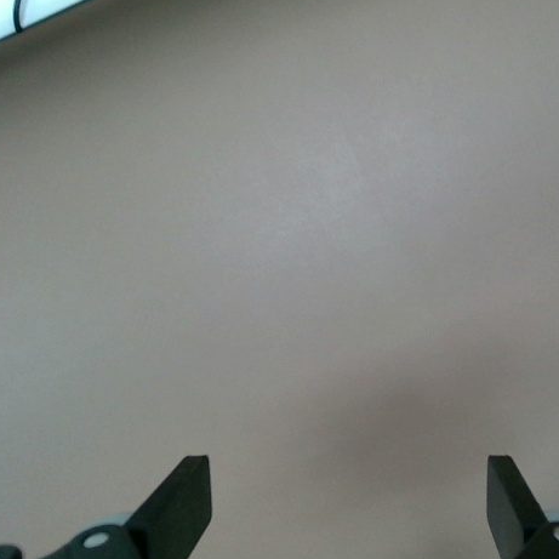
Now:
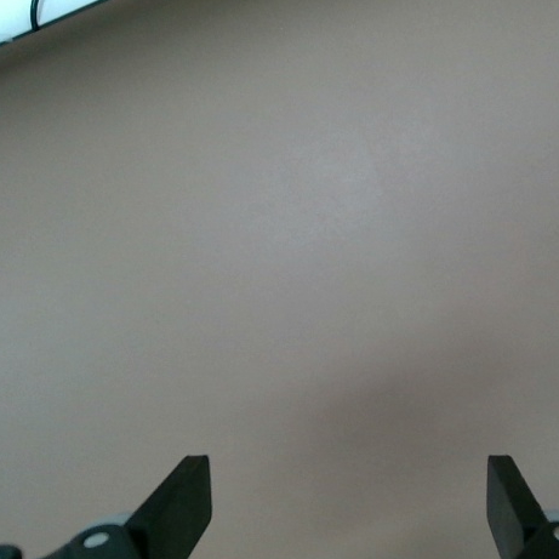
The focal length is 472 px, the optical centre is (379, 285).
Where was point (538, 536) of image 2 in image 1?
on the gripper
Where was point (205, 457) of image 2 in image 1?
on the gripper
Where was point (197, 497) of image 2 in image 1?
on the gripper
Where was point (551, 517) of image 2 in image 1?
on the gripper
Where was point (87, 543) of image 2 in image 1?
on the gripper
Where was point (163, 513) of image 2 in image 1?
on the gripper
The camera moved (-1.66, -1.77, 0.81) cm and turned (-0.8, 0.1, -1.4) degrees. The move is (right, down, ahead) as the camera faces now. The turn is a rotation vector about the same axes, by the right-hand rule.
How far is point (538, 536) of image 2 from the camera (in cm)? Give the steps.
In image 1: it moves with the camera, so can't triangulate
Depth by eye ≈ 10.3 cm
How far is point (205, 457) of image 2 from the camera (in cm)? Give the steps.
In image 1: it moves with the camera, so can't triangulate
Depth by eye ≈ 15.0 cm
